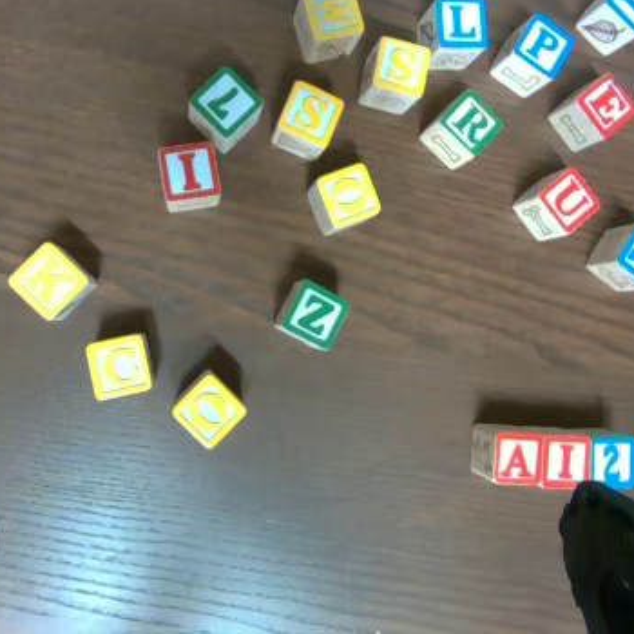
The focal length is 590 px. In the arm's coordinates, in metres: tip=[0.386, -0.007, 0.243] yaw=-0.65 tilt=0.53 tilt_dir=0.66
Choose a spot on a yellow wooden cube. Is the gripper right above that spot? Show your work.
Yellow wooden cube: at (207, 410)
Going straight down, the gripper lands at: (205, 391)
Error right in the image ~ 0.001 m
Error up in the image ~ -0.009 m
Image right, in the arm's axes = (cos(yaw), sin(yaw)) = (cos(-0.65), sin(-0.65)) = (0.796, -0.605)
Image up, in the arm's axes = (-sin(yaw), cos(yaw)) = (0.605, 0.796)
Move = error right * image right + error up * image up = 0.001 * (0.796, -0.605) + (-0.009) * (0.605, 0.796) = (-0.005, -0.008) m
Goal = tip + move = (0.386, -0.007) + (-0.005, -0.008) = (0.381, -0.015) m
Distance to move = sqrt((-0.005)**2 + (-0.008)**2) = 0.009 m
Lined up (within 0.02 m)? 0.009 < 0.02, so yes
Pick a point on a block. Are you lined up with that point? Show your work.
Block: at (51, 281)
Going straight down, the gripper lands at: (205, 391)
Error right in the image ~ -0.080 m
Error up in the image ~ 0.057 m
Image right, in the arm's axes = (cos(yaw), sin(yaw)) = (cos(-0.65), sin(-0.65)) = (0.796, -0.605)
Image up, in the arm's axes = (-sin(yaw), cos(yaw)) = (0.605, 0.796)
Move = error right * image right + error up * image up = -0.080 * (0.796, -0.605) + 0.057 * (0.605, 0.796) = (-0.029, 0.094) m
Goal = tip + move = (0.386, -0.007) + (-0.029, 0.094) = (0.357, 0.087) m
Distance to move = sqrt((-0.029)**2 + 0.094**2) = 0.098 m
Lined up (within 0.02 m)? 0.098 >= 0.02, so no
